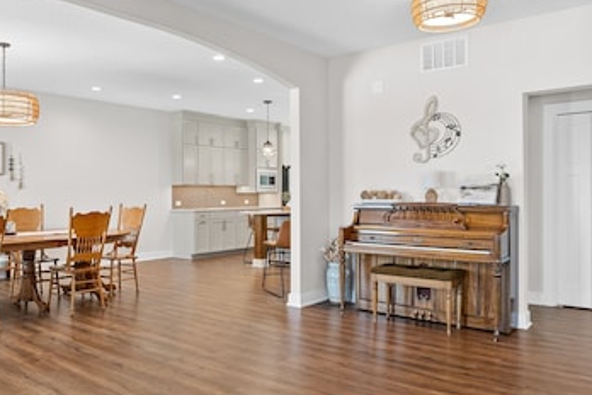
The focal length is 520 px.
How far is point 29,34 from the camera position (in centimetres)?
460

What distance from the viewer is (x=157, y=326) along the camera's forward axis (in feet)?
14.7

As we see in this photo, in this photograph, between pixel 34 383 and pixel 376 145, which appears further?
pixel 376 145

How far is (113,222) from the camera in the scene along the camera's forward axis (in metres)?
8.74

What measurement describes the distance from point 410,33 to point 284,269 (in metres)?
4.06

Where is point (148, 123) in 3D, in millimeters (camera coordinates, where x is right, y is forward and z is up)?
(-2723, 9212, 1365)

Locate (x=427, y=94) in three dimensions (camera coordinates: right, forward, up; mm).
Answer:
(1269, 5381, 1027)

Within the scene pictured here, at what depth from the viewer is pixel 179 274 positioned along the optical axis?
736 centimetres

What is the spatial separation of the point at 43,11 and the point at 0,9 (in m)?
0.34

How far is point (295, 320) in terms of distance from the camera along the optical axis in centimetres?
486

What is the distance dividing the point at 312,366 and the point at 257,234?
191 inches

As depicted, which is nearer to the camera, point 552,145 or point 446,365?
point 446,365

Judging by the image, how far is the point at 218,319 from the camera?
15.8 feet

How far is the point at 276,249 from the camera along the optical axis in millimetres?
6715

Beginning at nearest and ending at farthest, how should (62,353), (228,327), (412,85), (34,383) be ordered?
(34,383) → (62,353) → (228,327) → (412,85)

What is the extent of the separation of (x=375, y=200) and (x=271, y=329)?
1.76m

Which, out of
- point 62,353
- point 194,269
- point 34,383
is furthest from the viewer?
point 194,269

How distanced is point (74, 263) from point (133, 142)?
4271mm

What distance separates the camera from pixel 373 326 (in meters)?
4.77

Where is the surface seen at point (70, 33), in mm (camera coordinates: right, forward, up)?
(-2142, 4606, 1564)

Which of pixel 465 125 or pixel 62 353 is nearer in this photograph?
pixel 62 353

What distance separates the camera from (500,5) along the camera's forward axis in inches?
179

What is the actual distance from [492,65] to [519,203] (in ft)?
4.17
